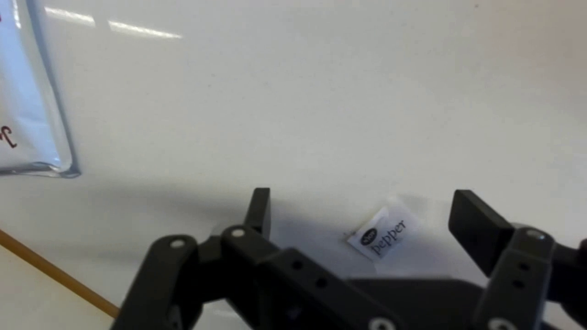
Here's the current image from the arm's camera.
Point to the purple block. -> I don't see any purple block in this image.
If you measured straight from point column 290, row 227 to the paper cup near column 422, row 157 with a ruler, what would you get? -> I can't tell, because I don't see any paper cup.
Can the camera see the counter right now? -> Yes
